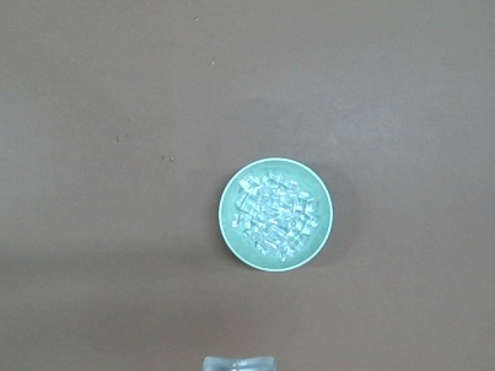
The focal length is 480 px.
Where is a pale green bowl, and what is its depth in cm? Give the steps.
Location: (275, 214)
Opposite edges: (218, 215), (333, 215)
Apparent size = 333 - 218 = 115 px
Physical size ≈ 13.8 cm
Depth = focal length * physical size / apparent size = 480 * 13.8 / 115 = 57.6 cm
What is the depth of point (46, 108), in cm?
59.4
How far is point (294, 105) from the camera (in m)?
0.595
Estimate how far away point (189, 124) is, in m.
0.598
